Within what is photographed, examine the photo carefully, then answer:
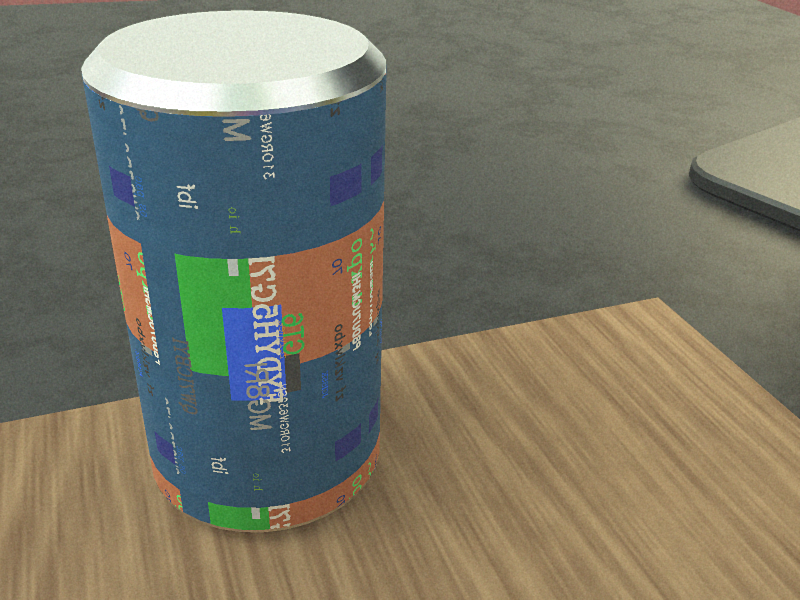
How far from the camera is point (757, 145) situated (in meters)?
0.450

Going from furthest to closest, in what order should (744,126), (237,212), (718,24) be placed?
(718,24) → (744,126) → (237,212)

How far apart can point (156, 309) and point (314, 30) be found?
0.241 ft

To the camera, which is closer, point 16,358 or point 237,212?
point 237,212

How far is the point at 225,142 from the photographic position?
16.1 cm

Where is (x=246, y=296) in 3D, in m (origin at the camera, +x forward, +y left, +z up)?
(0.180, 0.033, 0.001)

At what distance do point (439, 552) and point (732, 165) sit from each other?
0.961 feet

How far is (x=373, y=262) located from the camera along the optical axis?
19.9 cm

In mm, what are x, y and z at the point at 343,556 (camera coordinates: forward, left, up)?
(217, 15, -67)

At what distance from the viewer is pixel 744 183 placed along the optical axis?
16.00 inches

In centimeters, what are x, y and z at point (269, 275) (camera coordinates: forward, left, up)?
(17.8, 2.8, 0.5)

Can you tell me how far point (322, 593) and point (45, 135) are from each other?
350mm

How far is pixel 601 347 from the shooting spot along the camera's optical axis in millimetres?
301

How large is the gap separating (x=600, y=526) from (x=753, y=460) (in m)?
0.059

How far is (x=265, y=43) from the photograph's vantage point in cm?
18.3

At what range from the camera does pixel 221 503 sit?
213 mm

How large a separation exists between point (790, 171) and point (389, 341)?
0.246m

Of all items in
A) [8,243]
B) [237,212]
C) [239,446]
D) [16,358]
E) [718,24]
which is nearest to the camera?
[237,212]

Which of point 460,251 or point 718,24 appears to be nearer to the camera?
point 460,251

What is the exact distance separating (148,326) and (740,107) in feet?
1.497

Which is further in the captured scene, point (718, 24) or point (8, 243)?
point (718, 24)

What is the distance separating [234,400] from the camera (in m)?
0.195

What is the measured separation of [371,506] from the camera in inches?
9.15
